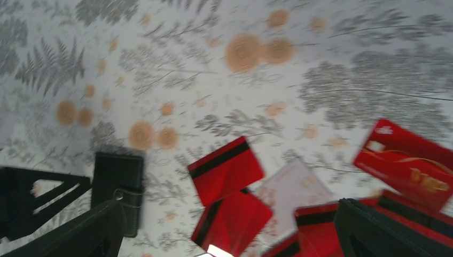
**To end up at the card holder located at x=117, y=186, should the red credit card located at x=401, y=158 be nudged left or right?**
Left

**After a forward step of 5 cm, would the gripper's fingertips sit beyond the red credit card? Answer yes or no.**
No

